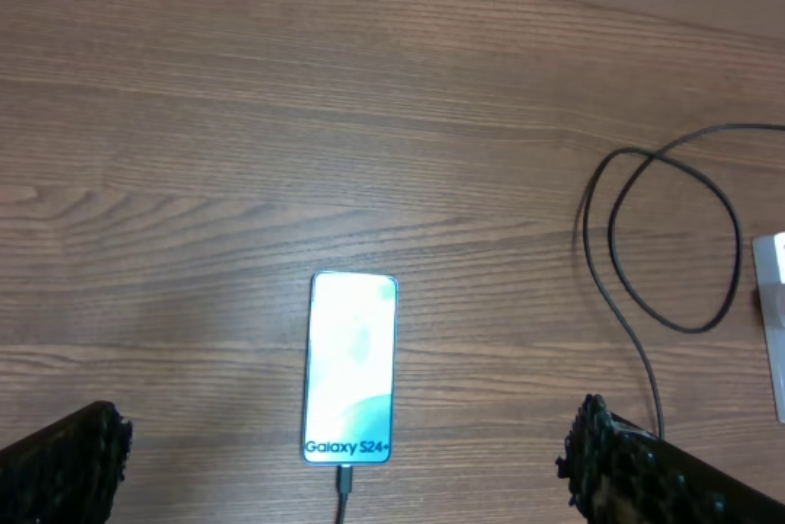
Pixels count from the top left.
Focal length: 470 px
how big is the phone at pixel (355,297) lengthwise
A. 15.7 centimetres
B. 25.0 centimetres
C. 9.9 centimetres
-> A
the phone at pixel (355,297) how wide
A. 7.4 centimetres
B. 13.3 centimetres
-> A
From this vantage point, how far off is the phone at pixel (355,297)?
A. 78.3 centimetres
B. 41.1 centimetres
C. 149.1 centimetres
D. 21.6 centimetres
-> B
